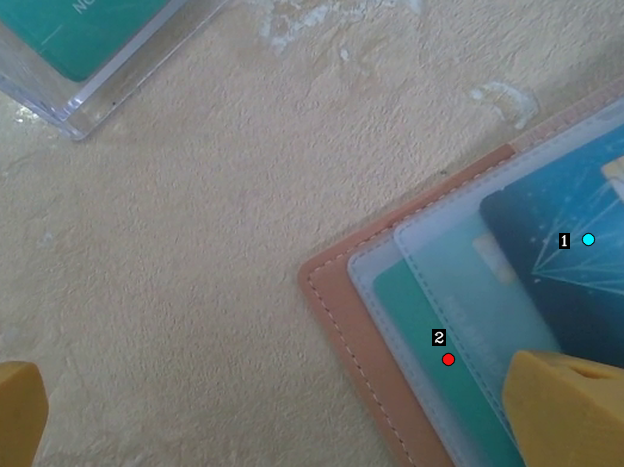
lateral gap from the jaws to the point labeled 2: 3.8 cm right
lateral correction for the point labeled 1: right
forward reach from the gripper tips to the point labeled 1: 0.9 cm
